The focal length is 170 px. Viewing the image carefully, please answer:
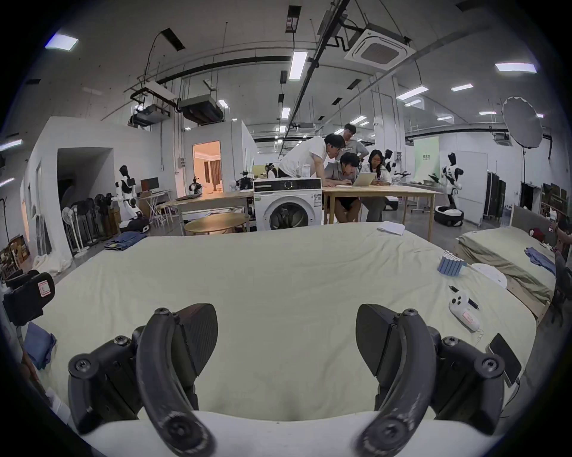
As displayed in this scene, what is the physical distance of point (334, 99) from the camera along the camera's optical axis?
6.972 m

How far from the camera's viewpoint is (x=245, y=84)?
5.293 meters

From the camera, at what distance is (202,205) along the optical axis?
144.4cm

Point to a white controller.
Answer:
(465,313)

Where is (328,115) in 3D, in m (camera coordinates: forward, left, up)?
(7.641, -2.268, 6.114)

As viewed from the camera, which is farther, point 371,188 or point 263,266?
point 371,188

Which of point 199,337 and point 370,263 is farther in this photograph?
point 370,263

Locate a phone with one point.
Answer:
(508, 357)

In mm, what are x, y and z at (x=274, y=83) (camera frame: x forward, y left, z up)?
(5483, 505, 6224)

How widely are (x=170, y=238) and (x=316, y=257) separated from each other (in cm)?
89.3

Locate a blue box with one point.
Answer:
[450, 264]

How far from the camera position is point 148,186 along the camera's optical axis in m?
3.938

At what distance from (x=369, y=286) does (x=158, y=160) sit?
22.338 feet

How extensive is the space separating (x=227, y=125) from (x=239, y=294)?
21.473ft

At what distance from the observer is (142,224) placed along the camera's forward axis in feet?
8.994

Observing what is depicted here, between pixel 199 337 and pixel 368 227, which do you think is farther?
pixel 368 227

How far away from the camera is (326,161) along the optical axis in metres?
2.149

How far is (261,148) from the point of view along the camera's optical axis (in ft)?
25.648

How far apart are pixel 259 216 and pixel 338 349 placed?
127.2 cm

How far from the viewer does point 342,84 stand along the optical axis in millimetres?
5537
